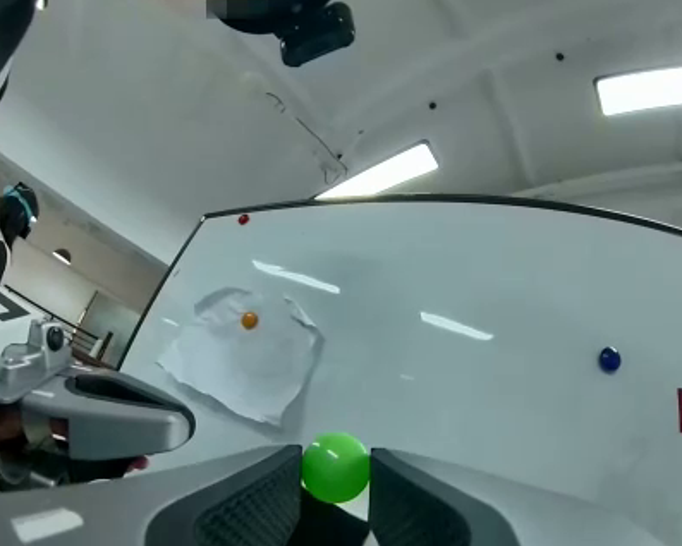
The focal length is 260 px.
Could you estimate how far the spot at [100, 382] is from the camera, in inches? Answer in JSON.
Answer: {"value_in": 5.2}
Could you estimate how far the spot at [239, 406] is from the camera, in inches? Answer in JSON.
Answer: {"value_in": 12.5}
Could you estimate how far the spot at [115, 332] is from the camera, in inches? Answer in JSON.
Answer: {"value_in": 146.1}
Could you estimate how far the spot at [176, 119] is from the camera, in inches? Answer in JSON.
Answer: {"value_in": 82.7}
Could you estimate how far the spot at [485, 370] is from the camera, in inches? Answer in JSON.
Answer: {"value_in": 10.6}
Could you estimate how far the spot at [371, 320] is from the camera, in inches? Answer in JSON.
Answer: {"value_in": 14.1}
